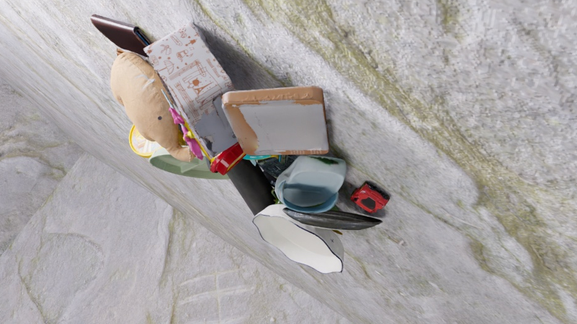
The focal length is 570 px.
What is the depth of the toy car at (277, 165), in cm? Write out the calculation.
Opposite edges: (258, 165), (297, 155)
Physical span ≈ 7.4 cm
Apparent span = √((297 − 258)² + (165 − 155)²) = 40 px
Depth = focal length × physical span / apparent span = 570 × 7.4 / 40 = 105.5 cm
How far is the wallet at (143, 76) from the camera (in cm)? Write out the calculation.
Opposite edges: (117, 49), (165, 90)
Physical span ≈ 12.3 cm
Apparent span = √((165 − 117)² + (90 − 49)²) = 63 px
Depth = focal length × physical span / apparent span = 570 × 12.3 / 63 = 111.3 cm
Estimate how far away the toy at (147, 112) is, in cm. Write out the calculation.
Opposite edges: (118, 50), (188, 162)
Physical span ≈ 22.5 cm
Apparent span = √((188 − 118)² + (162 − 50)²) = 132 px
Depth = focal length × physical span / apparent span = 570 × 22.5 / 132 = 97.2 cm
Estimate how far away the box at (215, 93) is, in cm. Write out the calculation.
Opposite edges: (144, 51), (329, 145)
Physical span ≈ 29.4 cm
Apparent span = √((329 − 144)² + (145 − 51)²) = 208 px
Depth = focal length × physical span / apparent span = 570 × 29.4 / 208 = 80.6 cm
